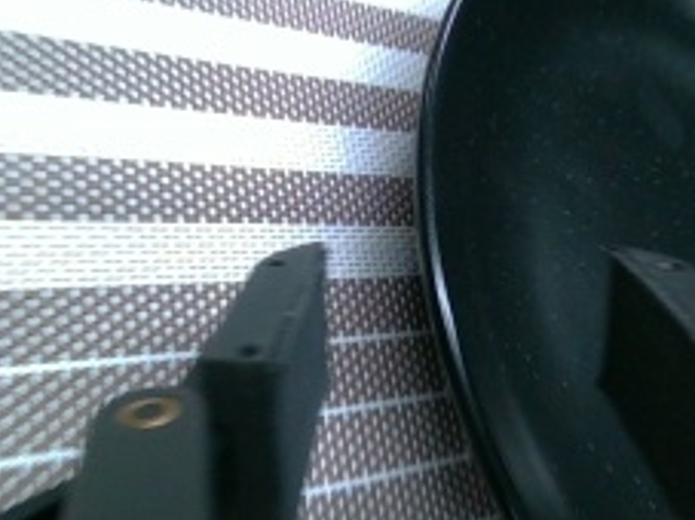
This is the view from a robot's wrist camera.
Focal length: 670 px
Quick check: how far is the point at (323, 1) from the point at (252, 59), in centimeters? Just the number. 2.6
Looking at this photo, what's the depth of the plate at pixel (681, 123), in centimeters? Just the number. 18.8
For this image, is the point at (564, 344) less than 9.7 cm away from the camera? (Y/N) N
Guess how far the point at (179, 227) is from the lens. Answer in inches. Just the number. 4.7
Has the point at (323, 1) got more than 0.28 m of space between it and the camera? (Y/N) N
